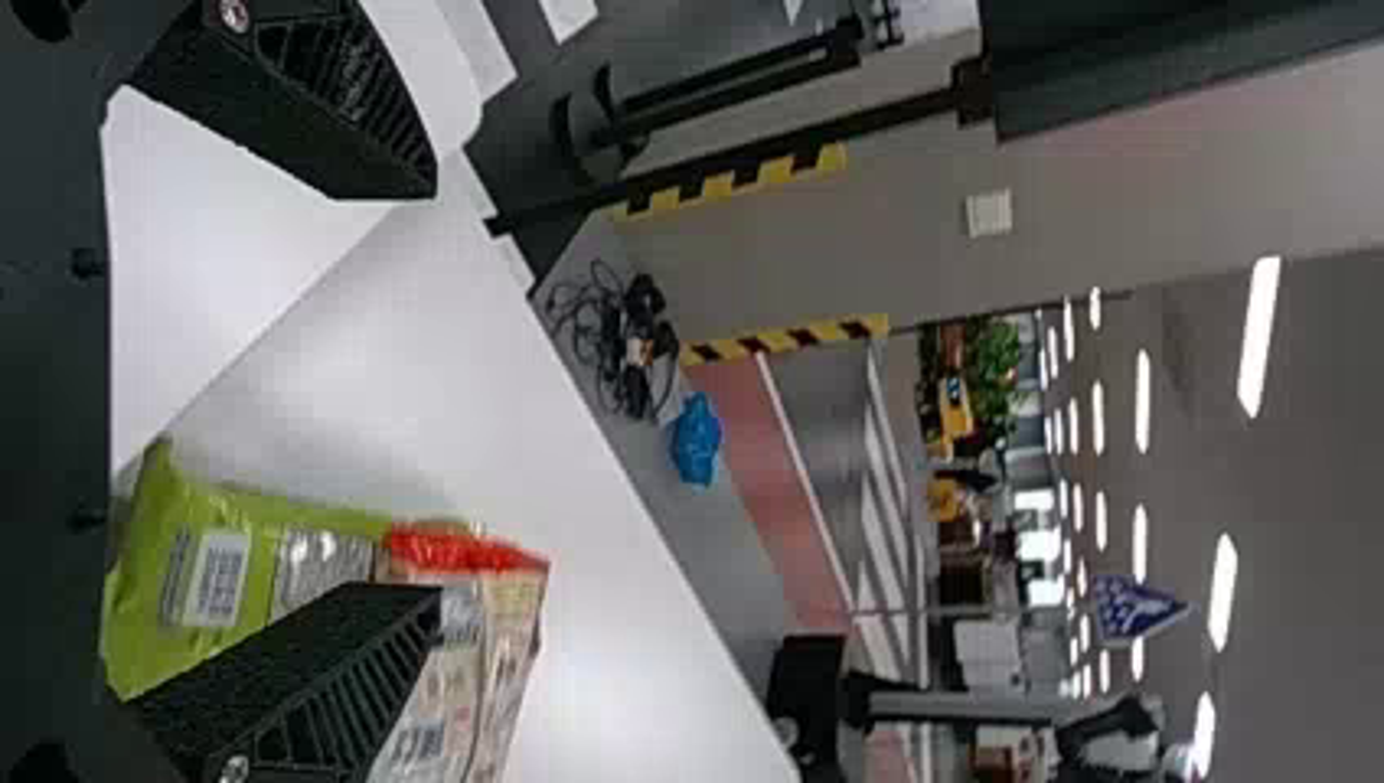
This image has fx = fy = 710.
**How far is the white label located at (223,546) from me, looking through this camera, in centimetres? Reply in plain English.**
Measured from the camera, the white label located at (223,546) is 30.8 cm away.

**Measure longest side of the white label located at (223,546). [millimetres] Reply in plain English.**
The longest measurement of the white label located at (223,546) is around 38 mm.

